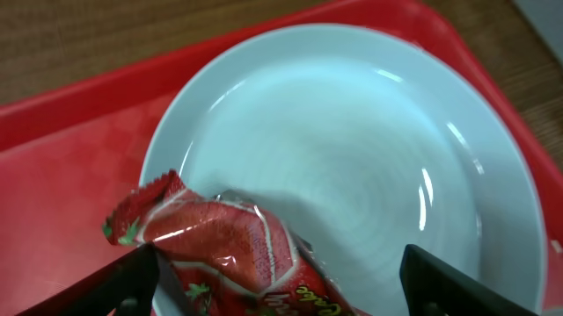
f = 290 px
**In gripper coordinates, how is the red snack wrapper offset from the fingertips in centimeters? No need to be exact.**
That's 1 centimetre to the left, 0 centimetres down and 0 centimetres back.

